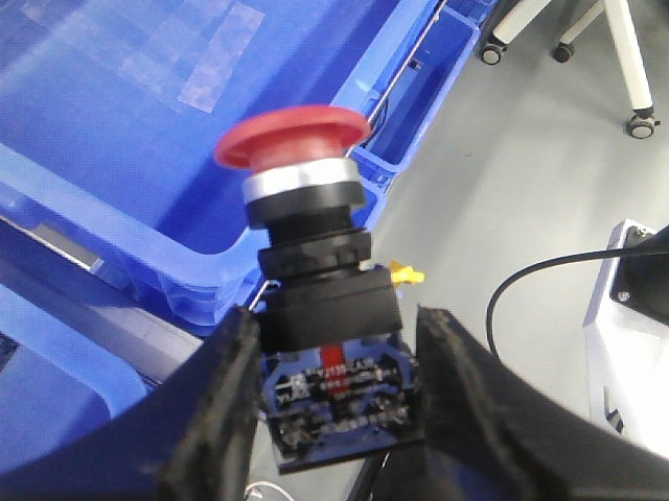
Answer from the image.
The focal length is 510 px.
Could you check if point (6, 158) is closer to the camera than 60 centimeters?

Yes.

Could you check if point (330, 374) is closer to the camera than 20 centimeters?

Yes.

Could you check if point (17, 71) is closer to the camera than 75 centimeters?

Yes.

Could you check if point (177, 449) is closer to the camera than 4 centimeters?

No.

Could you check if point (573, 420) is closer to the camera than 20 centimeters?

Yes.

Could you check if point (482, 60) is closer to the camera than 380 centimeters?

Yes.

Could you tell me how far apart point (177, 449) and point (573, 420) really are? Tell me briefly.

The 3D distance between point (177, 449) and point (573, 420) comes to 5.2 centimeters.

